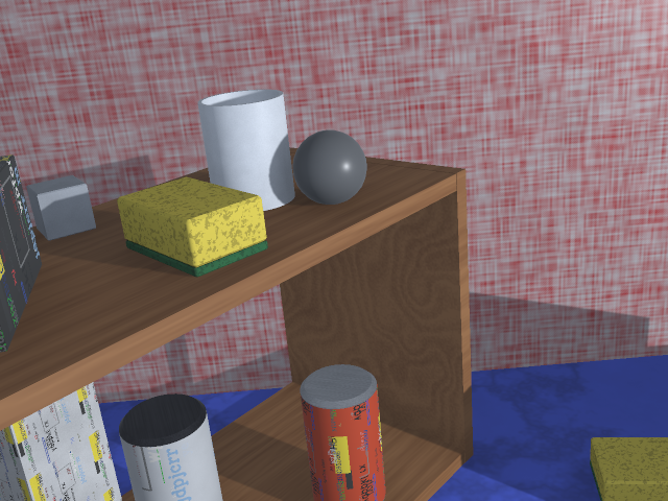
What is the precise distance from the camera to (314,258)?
0.499m

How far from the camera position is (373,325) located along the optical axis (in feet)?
2.447

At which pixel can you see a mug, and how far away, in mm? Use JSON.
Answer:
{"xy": [248, 144], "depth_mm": 552}

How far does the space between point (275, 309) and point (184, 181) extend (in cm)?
50.0

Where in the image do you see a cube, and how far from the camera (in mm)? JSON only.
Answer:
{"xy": [61, 207], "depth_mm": 551}

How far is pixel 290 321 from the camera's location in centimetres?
83.2

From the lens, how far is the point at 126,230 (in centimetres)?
51.2

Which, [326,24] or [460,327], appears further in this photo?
[326,24]

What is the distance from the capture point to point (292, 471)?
71.6cm

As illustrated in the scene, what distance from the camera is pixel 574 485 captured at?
68.2 centimetres

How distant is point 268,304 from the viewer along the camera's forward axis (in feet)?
3.318

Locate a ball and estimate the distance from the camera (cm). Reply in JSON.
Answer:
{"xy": [329, 167], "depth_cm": 53.7}

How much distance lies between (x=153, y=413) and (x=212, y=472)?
7.2cm

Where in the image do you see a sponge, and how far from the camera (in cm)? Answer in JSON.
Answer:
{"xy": [193, 224], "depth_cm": 45.0}

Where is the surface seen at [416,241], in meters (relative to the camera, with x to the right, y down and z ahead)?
(0.075, -0.008, 0.671)

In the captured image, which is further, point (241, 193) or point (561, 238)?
point (561, 238)

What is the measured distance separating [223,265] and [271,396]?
40.3cm

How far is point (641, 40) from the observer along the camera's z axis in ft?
2.912

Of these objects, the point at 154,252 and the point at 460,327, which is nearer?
the point at 154,252

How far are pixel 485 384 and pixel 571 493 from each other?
0.638ft

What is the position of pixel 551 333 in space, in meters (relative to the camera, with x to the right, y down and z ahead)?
(0.305, 0.116, 1.033)
